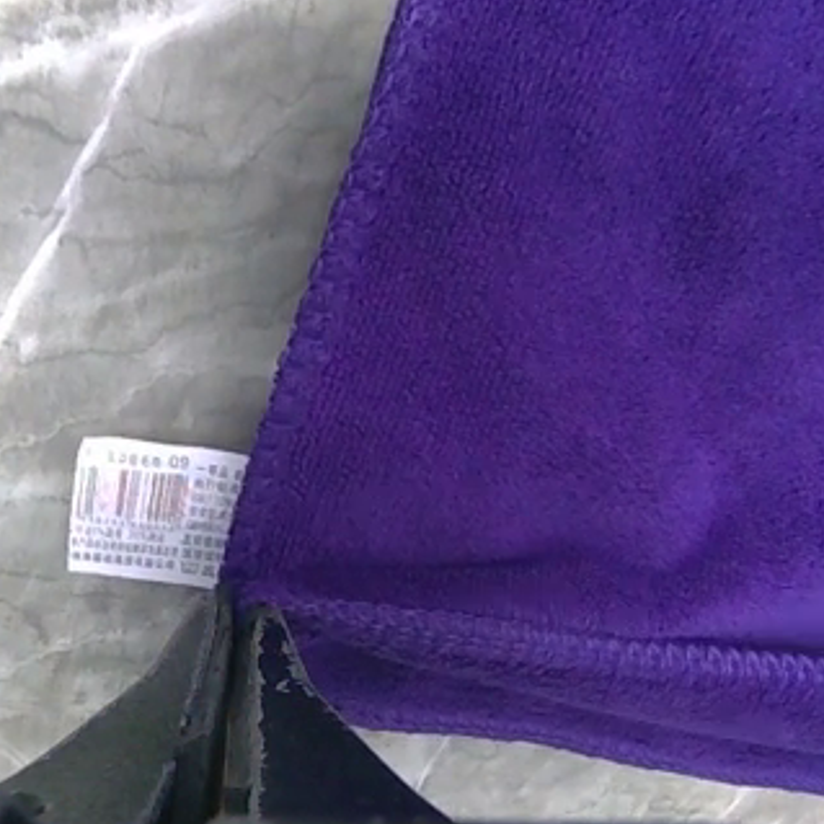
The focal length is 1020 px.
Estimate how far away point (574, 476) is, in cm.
16.2
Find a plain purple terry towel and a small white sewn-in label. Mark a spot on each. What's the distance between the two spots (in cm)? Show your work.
Plain purple terry towel: pixel (698, 262), depth ≈ 15.2 cm
Small white sewn-in label: pixel (153, 515), depth ≈ 15.2 cm
Difference in the image plane ≈ 9.0 cm
Depth difference = 15.2 - 15.2 = 0.0 cm
Straight-line distance = √(difference in the image plane² + depth difference²) = √(9.0² + 0.0²) = 9.0 cm
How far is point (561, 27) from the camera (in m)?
0.13
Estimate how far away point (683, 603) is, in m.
0.17
